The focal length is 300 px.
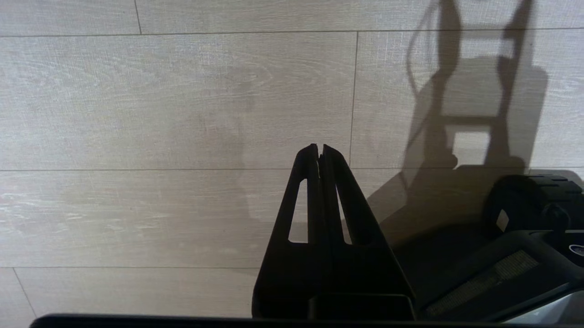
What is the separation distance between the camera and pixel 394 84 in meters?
0.414

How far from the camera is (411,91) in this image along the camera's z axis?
417 millimetres

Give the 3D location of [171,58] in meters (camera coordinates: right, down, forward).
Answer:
(-0.167, -0.148, 0.406)

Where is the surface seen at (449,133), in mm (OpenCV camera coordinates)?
(232, -49, 439)

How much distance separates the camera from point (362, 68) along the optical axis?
406mm

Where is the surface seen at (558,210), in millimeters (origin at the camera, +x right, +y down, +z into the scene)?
(303, 51, 337)

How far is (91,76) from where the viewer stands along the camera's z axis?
417 millimetres

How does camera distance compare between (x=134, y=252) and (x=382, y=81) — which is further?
(x=134, y=252)

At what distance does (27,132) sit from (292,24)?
1.432 ft

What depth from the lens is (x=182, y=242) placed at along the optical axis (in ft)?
1.725

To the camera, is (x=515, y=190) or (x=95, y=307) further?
(x=95, y=307)

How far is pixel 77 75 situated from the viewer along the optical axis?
0.418m

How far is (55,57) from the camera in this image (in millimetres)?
408

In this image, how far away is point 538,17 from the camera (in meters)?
0.377

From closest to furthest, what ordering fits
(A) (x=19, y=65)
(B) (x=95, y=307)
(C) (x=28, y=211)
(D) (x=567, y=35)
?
(D) (x=567, y=35)
(A) (x=19, y=65)
(C) (x=28, y=211)
(B) (x=95, y=307)

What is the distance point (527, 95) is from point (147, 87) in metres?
0.538

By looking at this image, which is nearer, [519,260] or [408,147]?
[519,260]

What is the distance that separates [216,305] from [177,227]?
7.48 inches

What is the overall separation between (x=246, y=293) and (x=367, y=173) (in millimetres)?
327

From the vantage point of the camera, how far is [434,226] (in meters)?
0.501

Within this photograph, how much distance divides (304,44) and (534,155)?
38.6cm

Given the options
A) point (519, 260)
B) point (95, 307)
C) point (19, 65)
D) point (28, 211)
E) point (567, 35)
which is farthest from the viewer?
point (95, 307)

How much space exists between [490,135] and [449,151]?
0.061 meters
